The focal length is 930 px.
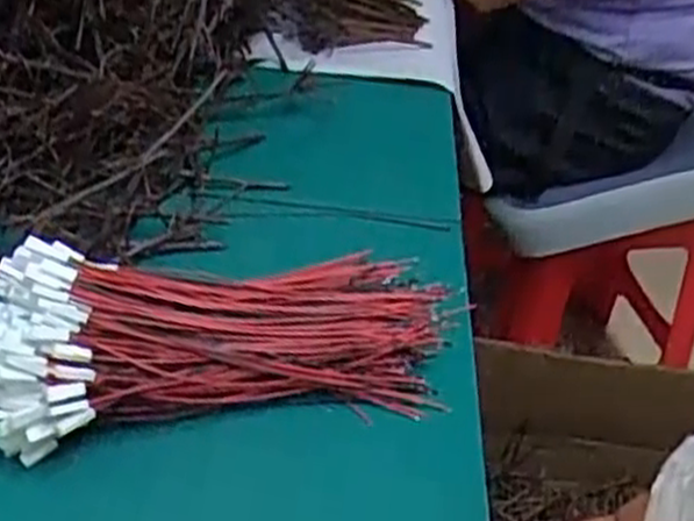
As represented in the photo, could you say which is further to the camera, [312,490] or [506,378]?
[506,378]

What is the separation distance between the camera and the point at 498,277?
1.320 meters

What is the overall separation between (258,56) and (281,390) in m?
0.374

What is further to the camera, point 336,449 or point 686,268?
point 686,268

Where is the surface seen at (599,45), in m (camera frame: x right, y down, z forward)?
(0.311, -0.265, 1.158)

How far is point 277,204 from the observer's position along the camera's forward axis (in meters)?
0.672

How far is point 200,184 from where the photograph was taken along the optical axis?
0.653m

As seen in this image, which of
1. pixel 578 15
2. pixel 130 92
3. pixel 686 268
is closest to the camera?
pixel 130 92

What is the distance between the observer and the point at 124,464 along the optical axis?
19.73 inches

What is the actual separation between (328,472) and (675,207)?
865 millimetres

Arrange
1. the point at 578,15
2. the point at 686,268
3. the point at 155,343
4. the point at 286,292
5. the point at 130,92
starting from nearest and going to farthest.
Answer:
the point at 155,343, the point at 286,292, the point at 130,92, the point at 578,15, the point at 686,268

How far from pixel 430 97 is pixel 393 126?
4.1 centimetres

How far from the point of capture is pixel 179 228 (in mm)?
616

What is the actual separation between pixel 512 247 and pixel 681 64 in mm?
320

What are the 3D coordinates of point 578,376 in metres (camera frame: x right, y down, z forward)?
(0.291, 0.146, 1.181)

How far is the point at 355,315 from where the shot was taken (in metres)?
0.541

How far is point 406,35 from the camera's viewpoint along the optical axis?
2.980ft

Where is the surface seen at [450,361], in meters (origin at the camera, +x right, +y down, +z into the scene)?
(0.060, 0.059, 0.545)

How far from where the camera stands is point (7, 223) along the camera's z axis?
1.897ft

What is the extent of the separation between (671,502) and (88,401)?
0.884ft

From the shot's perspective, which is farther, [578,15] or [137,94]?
[578,15]

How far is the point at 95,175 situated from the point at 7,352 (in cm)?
18.9

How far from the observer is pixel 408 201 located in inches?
34.32
